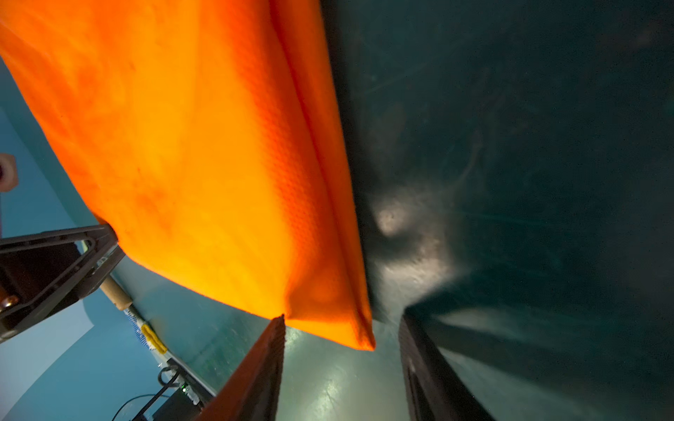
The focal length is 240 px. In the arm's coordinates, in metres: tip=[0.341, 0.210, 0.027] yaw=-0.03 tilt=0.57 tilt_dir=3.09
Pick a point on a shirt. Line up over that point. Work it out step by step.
Shirt: at (204, 146)
Going straight down, the gripper lands at: (335, 332)
Offset right in the picture ≈ -0.048 m
Offset up in the picture ≈ 0.066 m
Picture right, in the arm's axes = (cos(yaw), sin(yaw)) = (cos(-0.03), sin(-0.03)) = (1.000, -0.030)
Picture up, in the arm's axes = (-sin(yaw), cos(yaw)) = (0.030, 1.000)
Move = offset right × picture right + offset up × picture up = -0.048 × (1.000, -0.030) + 0.066 × (0.030, 1.000) = (-0.046, 0.067) m
Goal = tip + move = (0.341, 0.210) + (-0.046, 0.067) = (0.295, 0.277) m
Distance to move = √((-0.046)² + 0.067²) = 0.081 m
Lined up already (within 0.02 m)? 0.081 ≥ 0.02, so no
